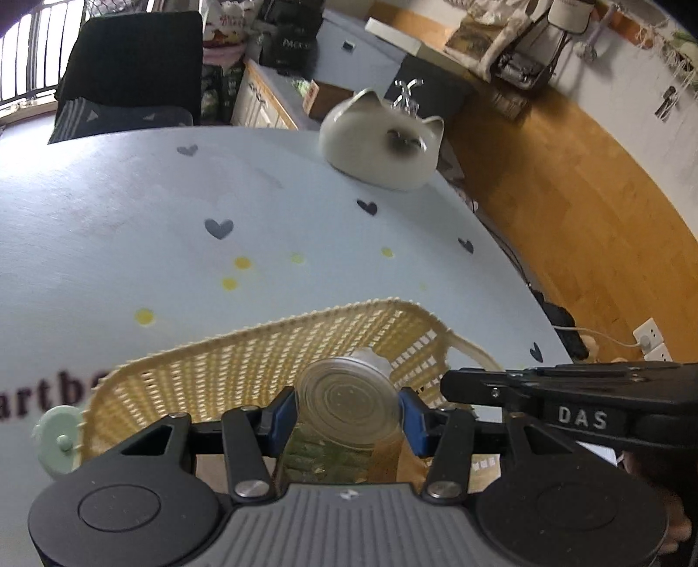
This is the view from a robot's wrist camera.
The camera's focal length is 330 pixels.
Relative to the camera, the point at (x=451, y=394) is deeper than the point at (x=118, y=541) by 5.6 in.
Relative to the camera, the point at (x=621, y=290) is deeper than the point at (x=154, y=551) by 26.7 in.
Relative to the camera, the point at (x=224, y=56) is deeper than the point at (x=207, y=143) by 34.5 in.
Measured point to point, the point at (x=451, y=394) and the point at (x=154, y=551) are 6.7 in apart.
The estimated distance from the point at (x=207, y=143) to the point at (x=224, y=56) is 60.4 in.
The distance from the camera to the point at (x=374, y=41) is 32.0 in.
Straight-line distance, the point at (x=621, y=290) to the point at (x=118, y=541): 43.4 in.
